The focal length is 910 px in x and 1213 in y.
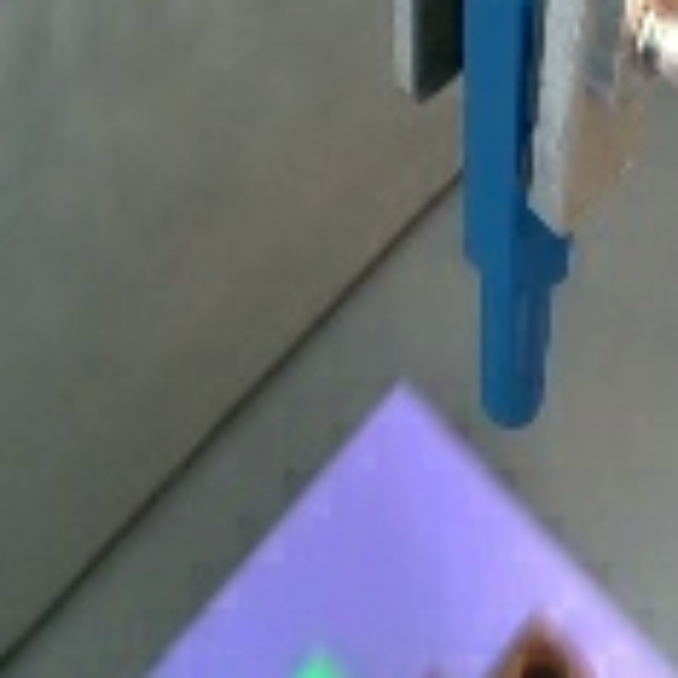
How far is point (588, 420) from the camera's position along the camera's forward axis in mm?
463

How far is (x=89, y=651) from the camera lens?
438 mm

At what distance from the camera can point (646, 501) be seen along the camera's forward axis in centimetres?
44.0

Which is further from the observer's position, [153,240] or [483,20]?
[153,240]

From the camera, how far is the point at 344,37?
1.631 feet

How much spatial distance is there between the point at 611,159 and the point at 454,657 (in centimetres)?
24.7

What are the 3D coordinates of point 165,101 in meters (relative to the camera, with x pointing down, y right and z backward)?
(-0.088, -0.084, -0.455)

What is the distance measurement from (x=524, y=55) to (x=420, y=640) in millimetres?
261

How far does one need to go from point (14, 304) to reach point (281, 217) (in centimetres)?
13.3

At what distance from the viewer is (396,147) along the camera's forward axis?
51.4cm

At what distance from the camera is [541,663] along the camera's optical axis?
1.160 ft

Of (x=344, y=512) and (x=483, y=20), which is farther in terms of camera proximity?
(x=344, y=512)

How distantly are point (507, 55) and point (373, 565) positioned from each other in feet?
0.87

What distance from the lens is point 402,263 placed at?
519mm

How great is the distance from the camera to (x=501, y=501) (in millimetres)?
389

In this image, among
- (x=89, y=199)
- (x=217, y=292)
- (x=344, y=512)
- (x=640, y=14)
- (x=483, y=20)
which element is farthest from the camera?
(x=217, y=292)

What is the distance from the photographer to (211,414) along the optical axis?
47.4 cm

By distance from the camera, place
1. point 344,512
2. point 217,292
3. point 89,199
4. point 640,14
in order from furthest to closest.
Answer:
1. point 217,292
2. point 89,199
3. point 344,512
4. point 640,14

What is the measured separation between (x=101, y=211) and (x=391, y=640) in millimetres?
205

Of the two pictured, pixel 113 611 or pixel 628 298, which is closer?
pixel 113 611

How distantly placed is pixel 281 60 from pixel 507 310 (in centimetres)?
32.4

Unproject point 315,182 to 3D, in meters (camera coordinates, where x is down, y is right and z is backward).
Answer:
(-0.064, -0.011, -0.494)

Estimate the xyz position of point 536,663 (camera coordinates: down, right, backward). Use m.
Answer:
(0.096, 0.078, -0.354)
